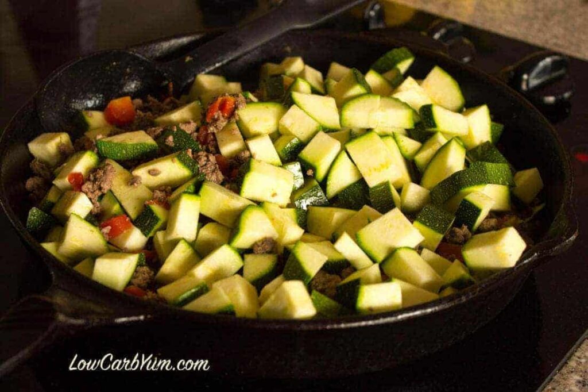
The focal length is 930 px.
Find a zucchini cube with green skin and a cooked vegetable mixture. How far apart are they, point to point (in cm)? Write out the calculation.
Zucchini cube with green skin: at (387, 235), depth ≈ 44.9 cm
Cooked vegetable mixture: at (287, 192), depth ≈ 47.9 cm
Offset across the image ≈ 5.3 cm
Depth offset = 47.9 - 44.9 = 3.0 cm
Straight-line distance = sqrt(offset across the image^2 + depth offset^2) = sqrt(5.3^2 + 3.0^2) = 6.1 cm
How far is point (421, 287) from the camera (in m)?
0.44
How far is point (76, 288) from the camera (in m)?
0.41
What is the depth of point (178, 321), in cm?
39.3
